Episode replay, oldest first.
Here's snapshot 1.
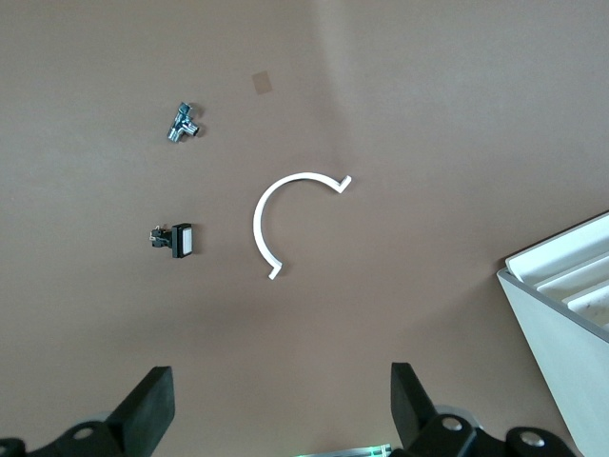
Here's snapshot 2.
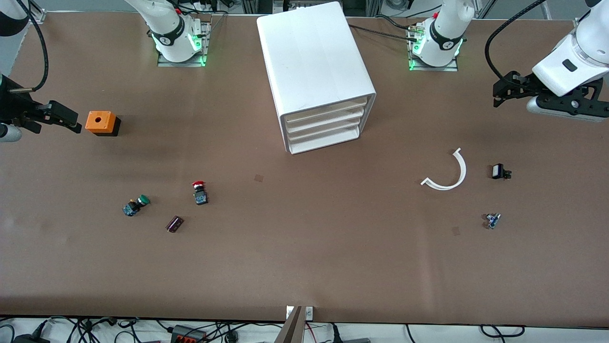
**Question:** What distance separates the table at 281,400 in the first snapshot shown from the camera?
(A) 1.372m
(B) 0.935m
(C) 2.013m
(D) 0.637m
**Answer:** (D) 0.637m

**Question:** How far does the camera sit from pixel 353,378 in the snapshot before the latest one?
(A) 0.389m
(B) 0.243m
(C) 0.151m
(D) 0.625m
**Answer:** (D) 0.625m

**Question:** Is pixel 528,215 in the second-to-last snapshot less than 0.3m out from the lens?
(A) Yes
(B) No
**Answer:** (B) No

